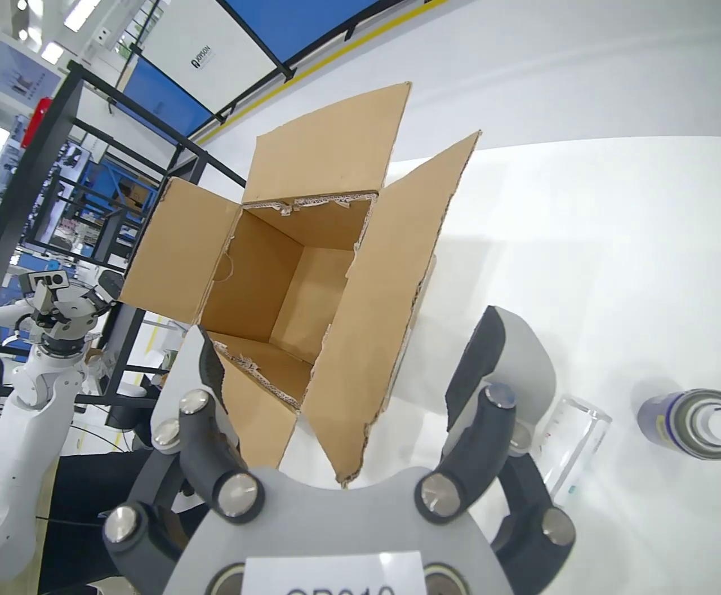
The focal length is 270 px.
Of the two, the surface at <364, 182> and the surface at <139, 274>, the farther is the surface at <139, 274>.
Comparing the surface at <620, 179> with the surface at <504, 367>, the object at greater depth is the surface at <620, 179>.
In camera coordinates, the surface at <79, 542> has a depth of 50.5 centimeters.
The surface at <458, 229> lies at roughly 37.3 centimeters from the camera.
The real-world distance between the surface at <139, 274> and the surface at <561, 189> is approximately 61.4 centimeters.
